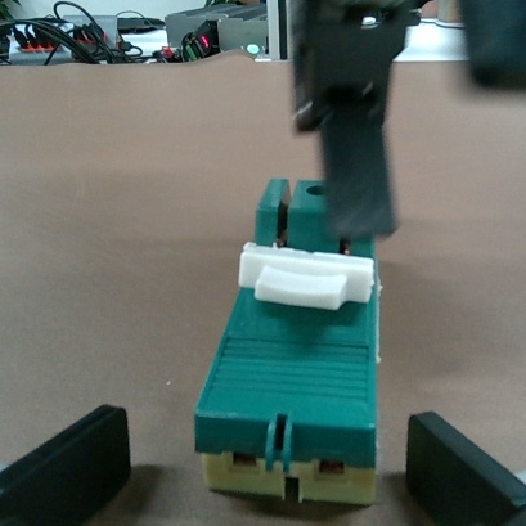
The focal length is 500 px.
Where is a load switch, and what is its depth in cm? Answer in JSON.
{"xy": [295, 364], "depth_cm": 12.8}
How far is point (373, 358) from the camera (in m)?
0.129
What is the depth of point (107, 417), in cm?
13.4
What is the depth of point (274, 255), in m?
0.141
